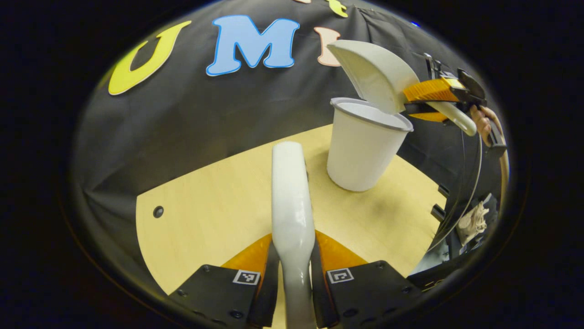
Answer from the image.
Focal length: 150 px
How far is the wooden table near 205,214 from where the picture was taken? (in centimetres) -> About 35 centimetres.
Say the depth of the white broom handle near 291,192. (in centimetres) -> Roughly 13 centimetres.
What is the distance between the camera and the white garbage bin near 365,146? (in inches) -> About 12 inches from the camera.
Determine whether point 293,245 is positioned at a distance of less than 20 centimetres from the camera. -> Yes.
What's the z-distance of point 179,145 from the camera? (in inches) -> Depth: 16 inches.
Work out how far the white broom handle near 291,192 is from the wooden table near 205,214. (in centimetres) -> Roughly 36 centimetres.
